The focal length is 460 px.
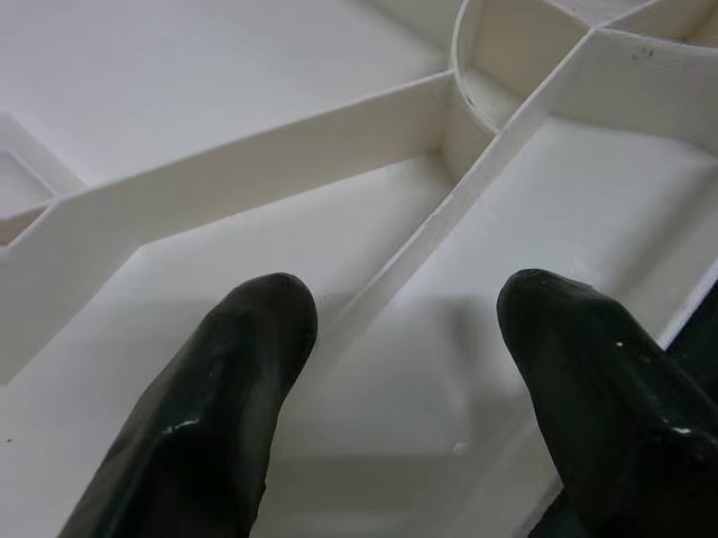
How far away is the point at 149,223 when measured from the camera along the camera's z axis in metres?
0.131

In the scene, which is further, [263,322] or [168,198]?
[168,198]

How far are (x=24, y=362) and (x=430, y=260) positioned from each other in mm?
121

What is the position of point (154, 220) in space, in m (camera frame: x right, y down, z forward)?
(-0.061, -0.014, 0.131)

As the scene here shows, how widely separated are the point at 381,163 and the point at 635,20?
8.0cm

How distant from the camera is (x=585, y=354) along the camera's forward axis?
0.066 m

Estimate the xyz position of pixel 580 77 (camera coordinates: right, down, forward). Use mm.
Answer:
(64, -56, 133)

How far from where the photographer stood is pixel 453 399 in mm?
112

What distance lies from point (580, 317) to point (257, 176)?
97 mm

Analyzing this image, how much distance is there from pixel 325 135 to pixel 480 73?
63 millimetres

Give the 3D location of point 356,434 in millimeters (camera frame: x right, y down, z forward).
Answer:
(-2, 39, 107)

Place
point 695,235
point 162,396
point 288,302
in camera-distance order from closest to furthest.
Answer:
point 162,396, point 288,302, point 695,235

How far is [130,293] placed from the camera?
134 mm

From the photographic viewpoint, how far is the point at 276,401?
0.080m

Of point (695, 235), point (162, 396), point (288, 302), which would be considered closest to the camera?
point (162, 396)

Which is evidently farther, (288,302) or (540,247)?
(540,247)

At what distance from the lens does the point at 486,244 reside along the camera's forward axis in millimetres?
128

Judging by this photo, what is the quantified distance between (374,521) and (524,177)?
0.103 meters

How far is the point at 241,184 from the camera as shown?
0.436 ft

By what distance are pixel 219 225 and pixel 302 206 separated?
0.026 m

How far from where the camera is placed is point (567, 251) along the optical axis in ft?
0.419

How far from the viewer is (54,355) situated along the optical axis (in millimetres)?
127

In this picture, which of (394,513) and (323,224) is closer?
(394,513)
